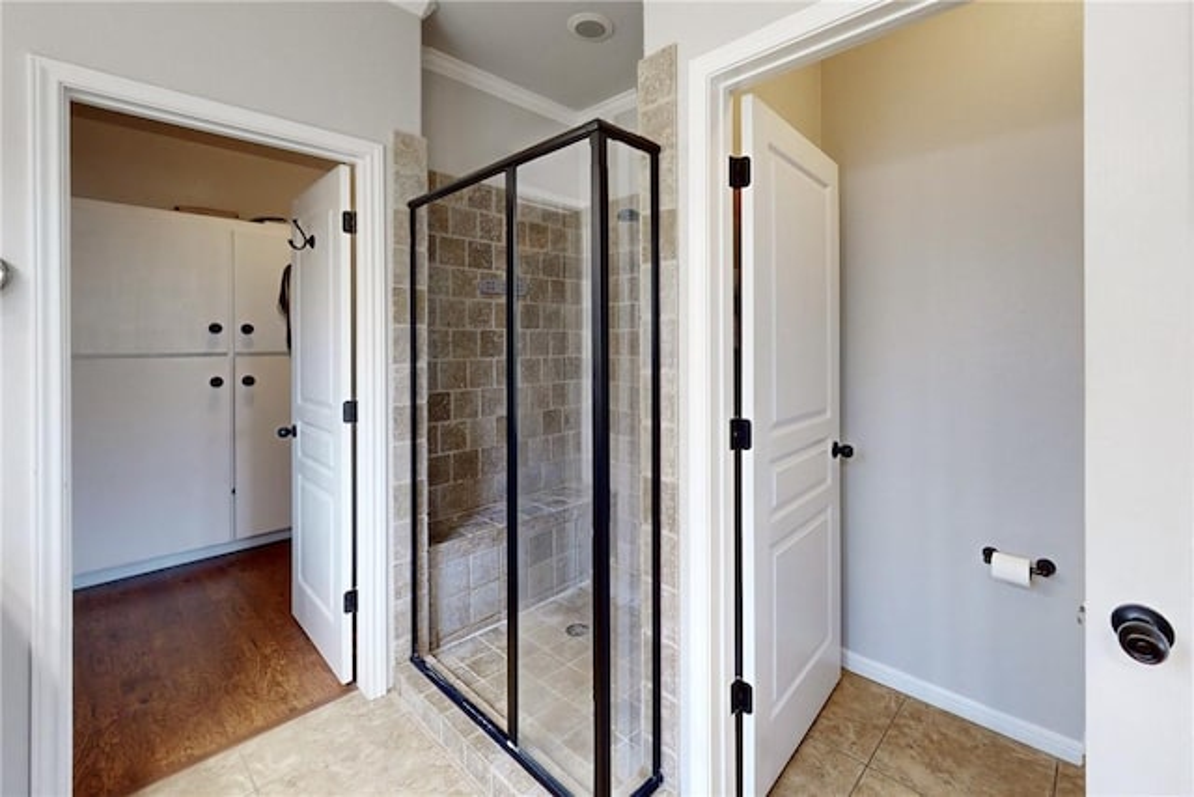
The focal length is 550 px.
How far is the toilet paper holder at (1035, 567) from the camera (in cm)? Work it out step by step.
Endpoints: (981, 554), (1056, 570)
Physical span ≈ 24.5 cm
Span in the image = √((1056 - 981)² + (570 - 554)²) = 77 px
Depth = focal length · physical span / span in the image = 550 · 24.5 / 77 = 175.0 cm
